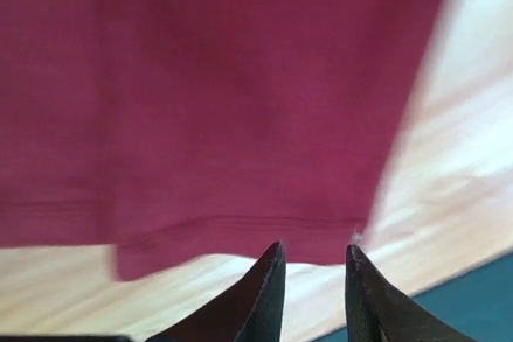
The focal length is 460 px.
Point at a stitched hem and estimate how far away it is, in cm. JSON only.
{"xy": [313, 241], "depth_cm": 23.6}
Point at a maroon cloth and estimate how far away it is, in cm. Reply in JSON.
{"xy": [173, 83], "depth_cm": 16.3}
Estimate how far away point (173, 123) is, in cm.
17.4
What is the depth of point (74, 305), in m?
0.245
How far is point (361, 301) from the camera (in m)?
0.098
